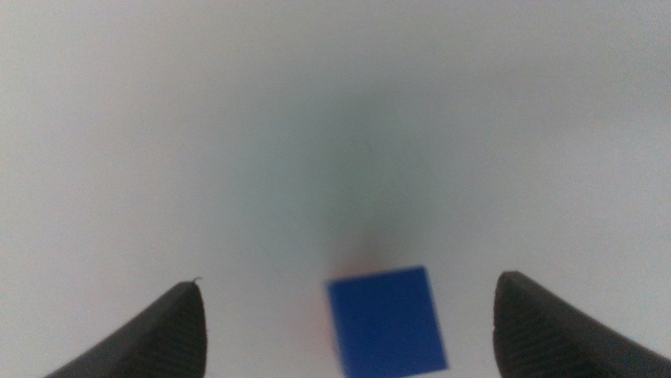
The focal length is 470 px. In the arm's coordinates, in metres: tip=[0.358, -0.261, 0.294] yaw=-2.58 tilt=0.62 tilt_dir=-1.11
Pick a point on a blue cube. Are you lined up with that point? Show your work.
Blue cube: at (394, 299)
Spot straight below the gripper: (324, 306)
Gap right in the picture ~ 0.033 m
Gap up in the picture ~ 0.002 m
Picture right, in the arm's axes = (cos(yaw), sin(yaw)) = (cos(-2.58), sin(-2.58)) = (-0.846, -0.533)
Picture up, in the arm's axes = (-sin(yaw), cos(yaw)) = (0.533, -0.846)
Move = gap right * picture right + gap up * picture up = 0.033 * (-0.846, -0.533) + 0.002 * (0.533, -0.846) = (-0.027, -0.019) m
Goal = tip + move = (0.358, -0.261) + (-0.027, -0.019) = (0.331, -0.280) m
Distance to move = sqrt((-0.027)**2 + (-0.019)**2) = 0.033 m
Lined up (within 0.02 m)? 0.033 >= 0.02, so no
